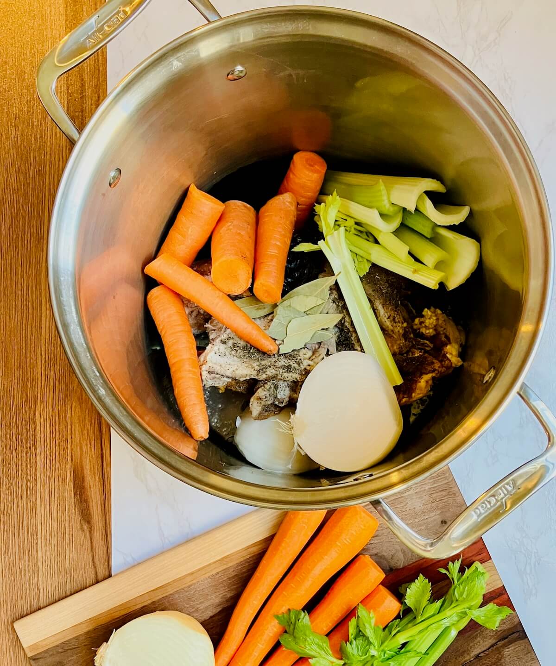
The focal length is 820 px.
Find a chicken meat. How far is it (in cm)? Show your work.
Location: (267, 368)
Endpoints: (203, 381), (356, 336)
Span in pixels = sqrt((356 - 203)**2 + (381 - 336)**2) = 159 px
Physical span ~ 10.6 cm
Depth = focal length * physical span / span in pixels = 820 * 10.6 / 159 = 54.7 cm
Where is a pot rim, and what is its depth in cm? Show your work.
Location: (344, 489)
Endpoints: (104, 417), (544, 193)
Span in pixels = sqrt((544 - 104)**2 + (417 - 193)**2) = 494 px
Physical span ~ 27.5 cm
Depth = focal length * physical span / span in pixels = 820 * 27.5 / 494 = 45.6 cm
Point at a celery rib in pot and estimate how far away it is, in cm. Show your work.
Location: (358, 304)
Endpoints: (329, 234), (393, 385)
Span in pixels = sqrt((393 - 329)**2 + (385 - 234)**2) = 164 px
Physical span ~ 10.9 cm
Depth = focal length * physical span / span in pixels = 820 * 10.9 / 164 = 54.5 cm
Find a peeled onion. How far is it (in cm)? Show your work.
Location: (346, 413)
Endpoints: (344, 470), (350, 351)
Span in pixels = sqrt((350 - 344)**2 + (470 - 351)**2) = 119 px
Physical span ~ 7.6 cm
Depth = focal length * physical span / span in pixels = 820 * 7.6 / 119 = 52.4 cm
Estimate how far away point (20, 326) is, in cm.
57.8
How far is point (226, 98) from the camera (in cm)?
51.1
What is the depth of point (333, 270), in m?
0.55
